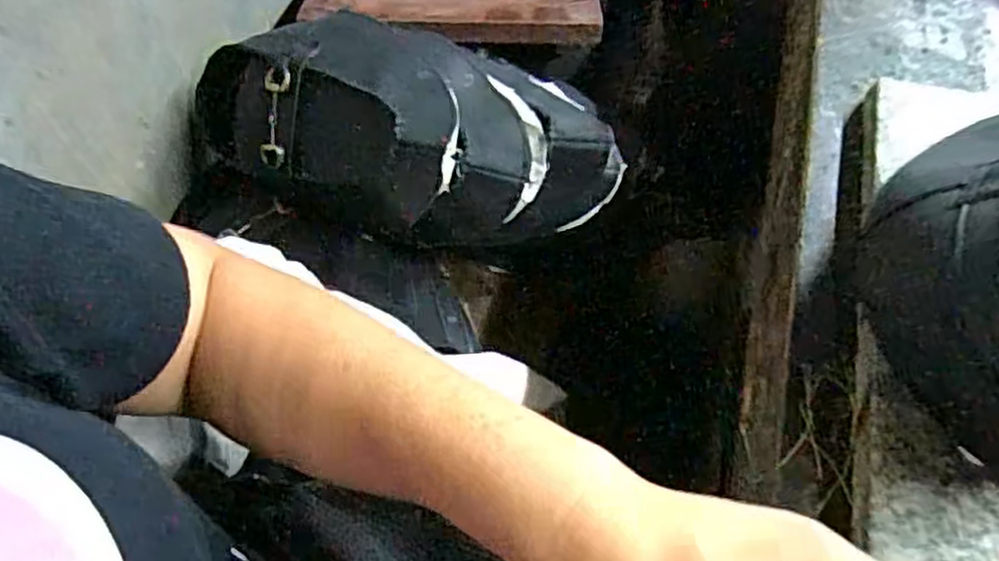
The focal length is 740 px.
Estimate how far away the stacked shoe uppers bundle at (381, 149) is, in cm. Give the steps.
Edge pixels: (204, 65), (612, 201)
True span ≈ 33.2 cm
Span in pixels = √((612 − 204)² + (201 − 65)²) = 430 px
Distance from the camera = focal length × true span ÷ span in pixels = 740 × 33.2 ÷ 430 = 57.1 cm
